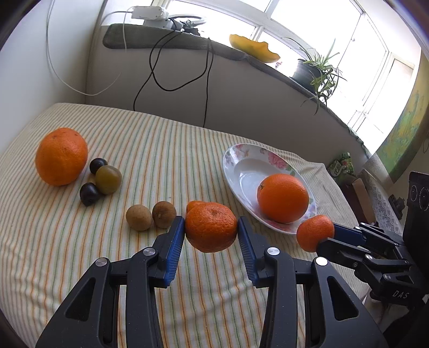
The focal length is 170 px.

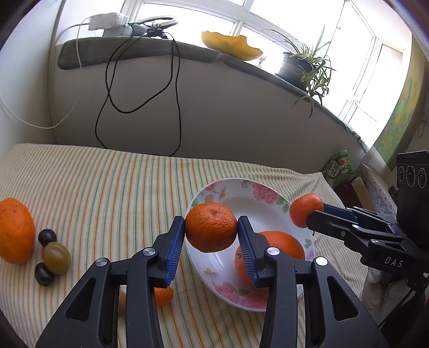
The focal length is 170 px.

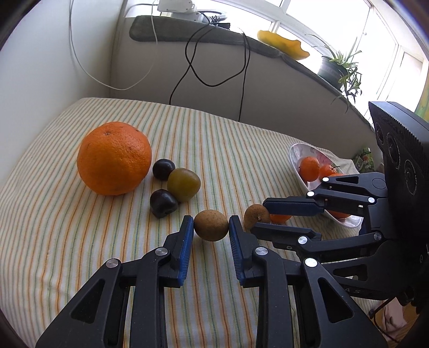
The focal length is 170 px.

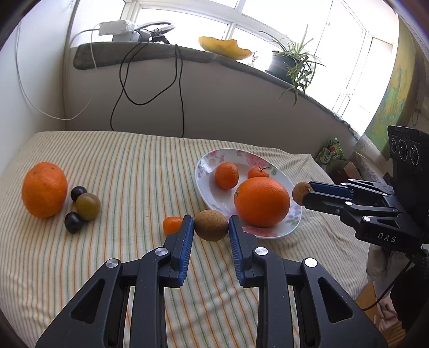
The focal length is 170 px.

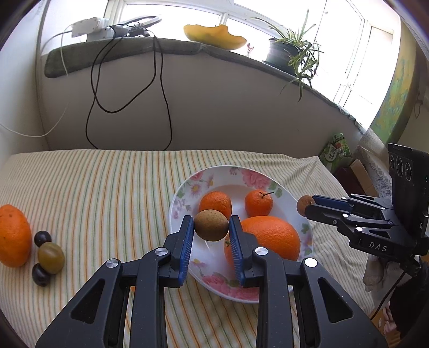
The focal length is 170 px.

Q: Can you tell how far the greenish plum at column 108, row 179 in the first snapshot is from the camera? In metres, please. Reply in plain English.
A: The camera is separated from the greenish plum at column 108, row 179 in the first snapshot by 0.152 m.
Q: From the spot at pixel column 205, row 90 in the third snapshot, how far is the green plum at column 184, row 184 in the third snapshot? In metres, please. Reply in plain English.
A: The 3D distance between the spot at pixel column 205, row 90 in the third snapshot and the green plum at column 184, row 184 in the third snapshot comes to 0.386 m.
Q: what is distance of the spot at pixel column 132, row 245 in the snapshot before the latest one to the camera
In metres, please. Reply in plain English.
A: The spot at pixel column 132, row 245 in the snapshot before the latest one is at a depth of 0.153 m.
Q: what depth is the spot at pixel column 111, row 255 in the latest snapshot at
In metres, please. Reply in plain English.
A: Looking through the camera, the spot at pixel column 111, row 255 in the latest snapshot is about 0.132 m away.
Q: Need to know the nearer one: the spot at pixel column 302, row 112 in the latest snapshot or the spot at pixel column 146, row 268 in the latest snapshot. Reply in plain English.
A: Between the spot at pixel column 146, row 268 in the latest snapshot and the spot at pixel column 302, row 112 in the latest snapshot, the nearer to the camera turns out to be the spot at pixel column 146, row 268 in the latest snapshot.
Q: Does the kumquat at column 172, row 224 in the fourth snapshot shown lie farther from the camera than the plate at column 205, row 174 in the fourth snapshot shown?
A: No.
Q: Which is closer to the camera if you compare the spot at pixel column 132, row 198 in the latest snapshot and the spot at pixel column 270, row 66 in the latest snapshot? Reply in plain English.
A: Between the spot at pixel column 132, row 198 in the latest snapshot and the spot at pixel column 270, row 66 in the latest snapshot, the one closer to the camera is the spot at pixel column 132, row 198 in the latest snapshot.
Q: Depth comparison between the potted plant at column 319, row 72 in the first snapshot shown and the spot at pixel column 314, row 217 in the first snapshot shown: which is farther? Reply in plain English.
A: From the camera's viewpoint, the farther of the potted plant at column 319, row 72 in the first snapshot shown and the spot at pixel column 314, row 217 in the first snapshot shown is the potted plant at column 319, row 72 in the first snapshot shown.
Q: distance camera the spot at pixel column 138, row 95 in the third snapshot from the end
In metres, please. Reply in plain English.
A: The spot at pixel column 138, row 95 in the third snapshot from the end sits 0.413 m from the camera.
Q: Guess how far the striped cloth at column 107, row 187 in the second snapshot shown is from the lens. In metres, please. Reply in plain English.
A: The camera sees the striped cloth at column 107, row 187 in the second snapshot shown at a depth of 0.187 m.
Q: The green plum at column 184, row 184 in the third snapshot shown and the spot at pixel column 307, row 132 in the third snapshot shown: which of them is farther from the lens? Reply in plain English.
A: Given the green plum at column 184, row 184 in the third snapshot shown and the spot at pixel column 307, row 132 in the third snapshot shown, the farther one from the lens is the spot at pixel column 307, row 132 in the third snapshot shown.
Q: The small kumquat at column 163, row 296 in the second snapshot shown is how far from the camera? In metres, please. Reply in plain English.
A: The camera's distance to the small kumquat at column 163, row 296 in the second snapshot shown comes out to 0.111 m.
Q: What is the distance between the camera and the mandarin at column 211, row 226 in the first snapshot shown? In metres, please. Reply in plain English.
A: In camera coordinates, the mandarin at column 211, row 226 in the first snapshot shown has a depth of 0.104 m.
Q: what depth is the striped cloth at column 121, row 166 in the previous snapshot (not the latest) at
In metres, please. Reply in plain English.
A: From the lens, the striped cloth at column 121, row 166 in the previous snapshot (not the latest) is about 0.229 m away.
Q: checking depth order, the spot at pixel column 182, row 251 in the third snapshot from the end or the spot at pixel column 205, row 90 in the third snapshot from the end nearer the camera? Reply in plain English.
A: Of the spot at pixel column 182, row 251 in the third snapshot from the end and the spot at pixel column 205, row 90 in the third snapshot from the end, the camera is closer to the spot at pixel column 182, row 251 in the third snapshot from the end.
